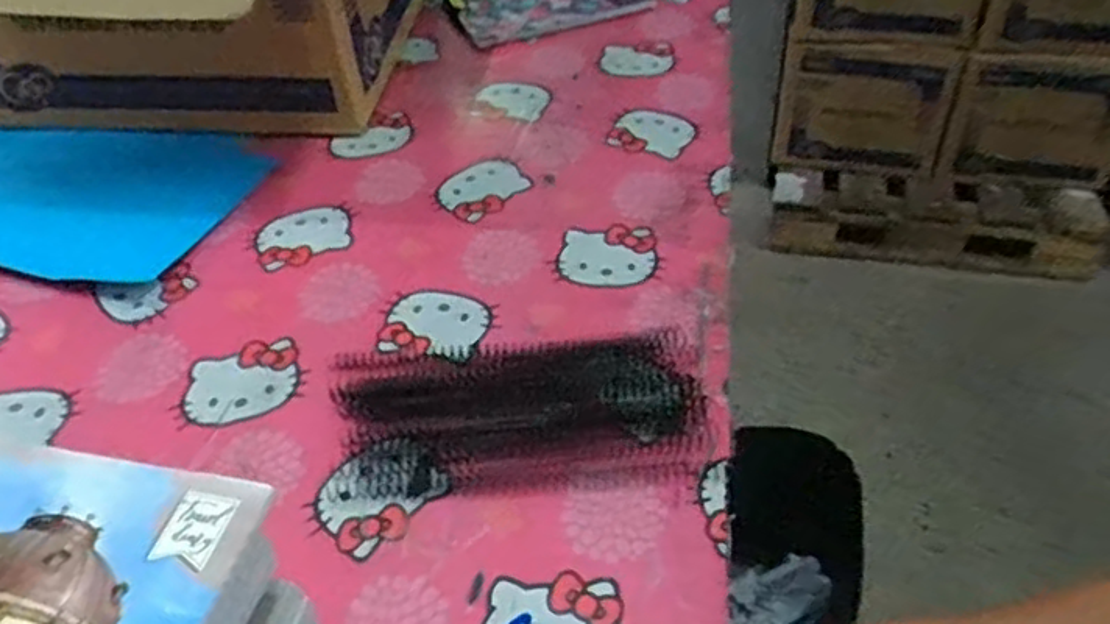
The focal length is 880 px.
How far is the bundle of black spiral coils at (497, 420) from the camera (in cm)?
58.9
